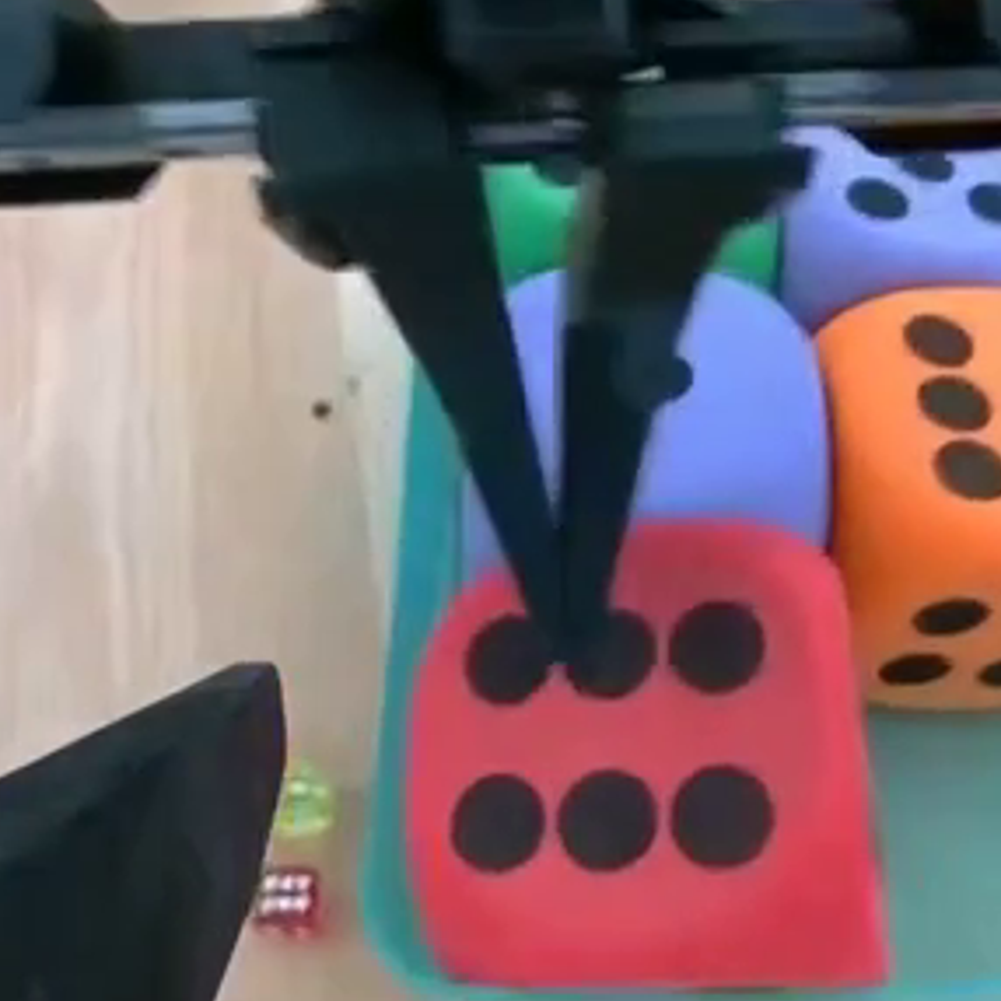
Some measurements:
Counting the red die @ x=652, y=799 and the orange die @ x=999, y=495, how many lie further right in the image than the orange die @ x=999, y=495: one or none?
none
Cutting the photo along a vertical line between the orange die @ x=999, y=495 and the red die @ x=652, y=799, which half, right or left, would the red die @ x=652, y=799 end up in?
left
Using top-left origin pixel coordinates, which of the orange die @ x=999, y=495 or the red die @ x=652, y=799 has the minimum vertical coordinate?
the orange die
